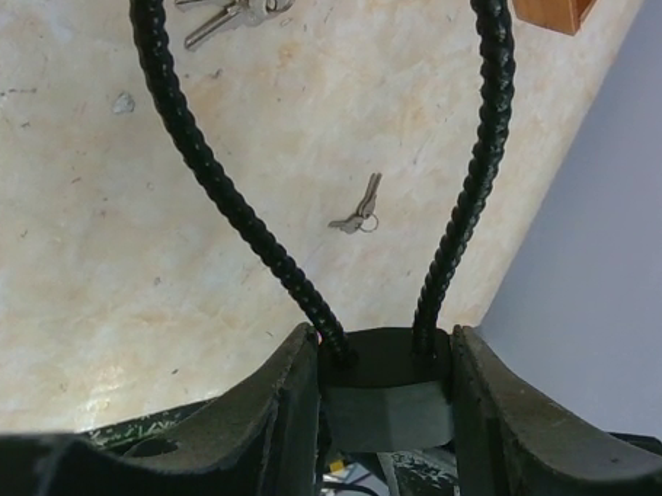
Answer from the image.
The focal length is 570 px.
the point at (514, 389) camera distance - 0.095 m.
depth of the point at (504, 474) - 0.072 m.
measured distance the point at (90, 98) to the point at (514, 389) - 0.185 m.
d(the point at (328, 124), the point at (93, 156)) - 0.134 m.
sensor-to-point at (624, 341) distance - 0.679 m.
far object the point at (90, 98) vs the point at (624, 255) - The point at (624, 255).
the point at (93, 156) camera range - 0.226 m.
